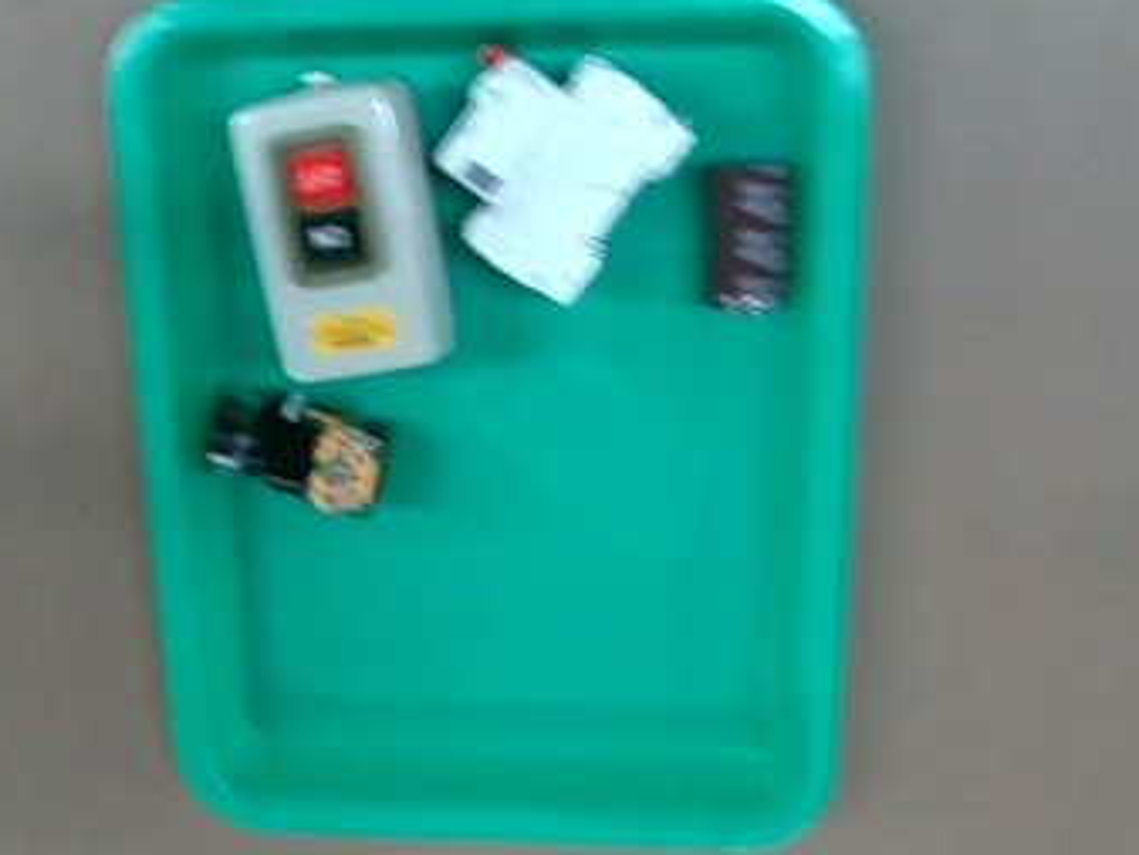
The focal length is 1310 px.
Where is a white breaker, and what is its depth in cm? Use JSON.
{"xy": [562, 163], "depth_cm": 44.3}
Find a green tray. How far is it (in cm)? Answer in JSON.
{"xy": [518, 670], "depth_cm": 53.5}
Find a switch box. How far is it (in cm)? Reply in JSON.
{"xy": [336, 228], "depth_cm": 44.2}
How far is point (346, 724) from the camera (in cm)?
55.2
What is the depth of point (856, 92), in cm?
43.3
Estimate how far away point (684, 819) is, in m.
0.517
